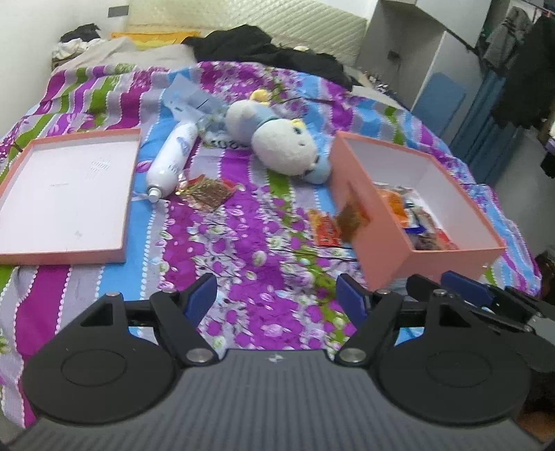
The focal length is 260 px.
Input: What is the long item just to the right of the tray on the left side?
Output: It is a white cylinder-shaped object, like a bottle or tube.
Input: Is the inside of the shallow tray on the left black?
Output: No, the inside of the tray is white.
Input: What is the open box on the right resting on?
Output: It is resting on the bed's patterned cover.
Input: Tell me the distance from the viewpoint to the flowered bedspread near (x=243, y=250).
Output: In this image, the depth of the flowered bedspread near (x=243, y=250) is roughly 36.9cm.
